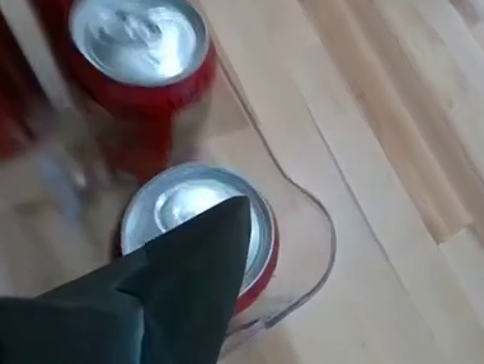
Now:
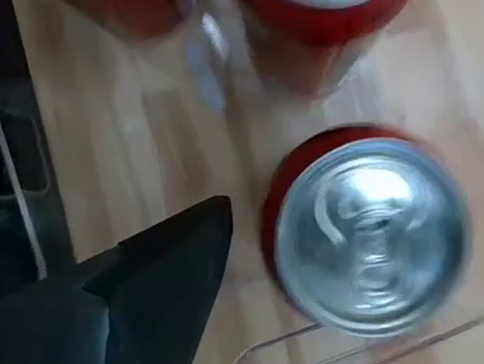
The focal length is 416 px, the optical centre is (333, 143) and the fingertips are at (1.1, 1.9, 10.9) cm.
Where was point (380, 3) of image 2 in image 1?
[195, 80]
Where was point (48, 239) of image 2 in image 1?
out of view
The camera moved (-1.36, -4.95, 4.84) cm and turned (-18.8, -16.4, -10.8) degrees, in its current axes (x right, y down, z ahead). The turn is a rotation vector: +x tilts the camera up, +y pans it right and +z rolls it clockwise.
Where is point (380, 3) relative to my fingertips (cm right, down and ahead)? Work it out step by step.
In image 1: (195, 80)
Lens distortion: small
Without the rotation = (195, 80) rotated by (18.8, 16.4, 10.8) degrees = (339, -82)
Parallax in y = -82 - 3 = -85 px
Pixels from centre = -82 - 143 = -225 px
Depth = (focal length × move down - pixels from centre × move ahead) / parallax = (416 × (-4.95) - (-225) × 4.84) / (-85) = (-2059.2 - (-1089)) / (-85) = -970.2 / (-85) = 11.4 cm
Right of the camera = (x - centre x) × depth / focal length = (380 - 333) × 11.4 / 416 = 1.3 cm
Down from the camera = (y - centre y) × depth / focal length = (3 - 143) × 11.4 / 416 = -3.8 cm
From the fingertips = (right, down, depth) - fingertips = (1.3, -3.8, 11.4) - (1.1, 1.9, 10.9) = (0.2, -5.7, 0.5) cm
Would closing now pinch that exact spot? no
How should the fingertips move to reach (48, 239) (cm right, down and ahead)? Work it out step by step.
In image 1: out of view, so can't triangulate
Depth by eye ≈ 21.3 cm
Right of the camera ≈ -14.8 cm
Down from the camera ≈ 5.0 cm
From the fingertips = (right, down, depth) - fingertips = (-14.8, 5.0, 21.3) - (1.1, 1.9, 10.9) = (-15.9, 3.1, 10.4) cm
Would closing now pinch that exact spot? no
